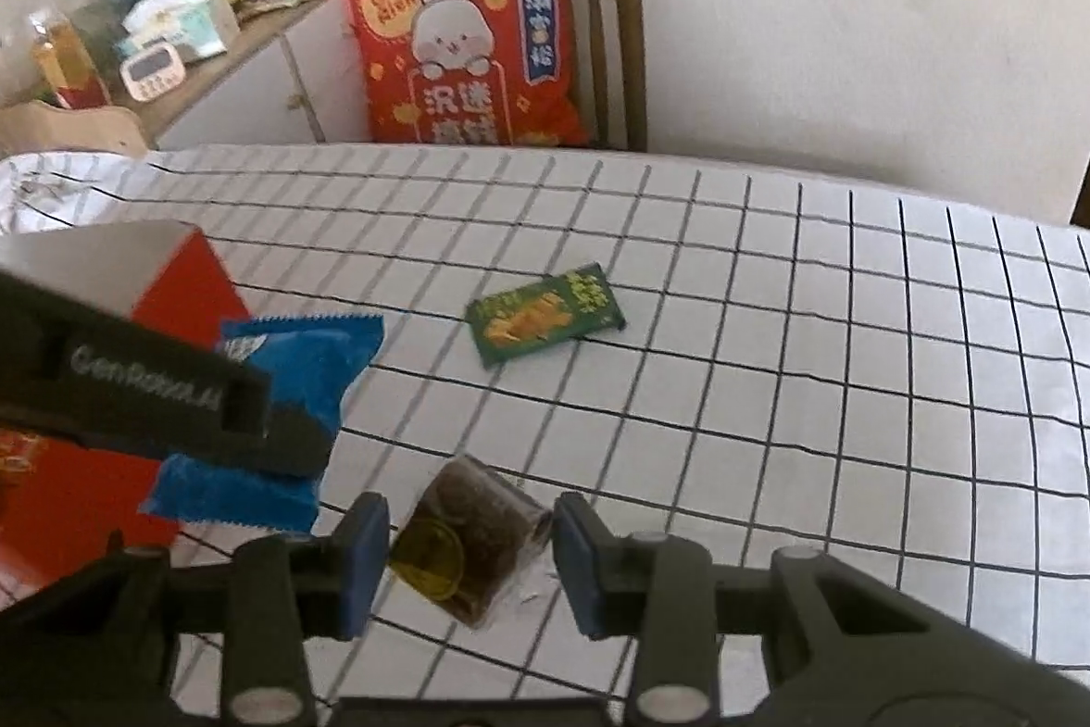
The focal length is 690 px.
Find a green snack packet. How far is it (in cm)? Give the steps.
Location: (545, 316)
Edges: (471, 335), (614, 292)
Size in pixels = sqrt((614 - 471)^2 + (335 - 292)^2) = 149 px
Physical size: about 8.7 cm
Depth = focal length * physical size / size in pixels = 690 * 8.7 / 149 = 40.3 cm
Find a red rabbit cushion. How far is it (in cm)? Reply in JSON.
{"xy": [469, 59], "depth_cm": 96.7}
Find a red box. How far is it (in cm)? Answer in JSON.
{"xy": [192, 291], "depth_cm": 35.8}
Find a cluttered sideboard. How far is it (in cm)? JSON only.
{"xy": [164, 31], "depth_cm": 78.7}
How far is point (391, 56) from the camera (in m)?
1.00
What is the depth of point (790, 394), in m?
0.33
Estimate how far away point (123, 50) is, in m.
0.80
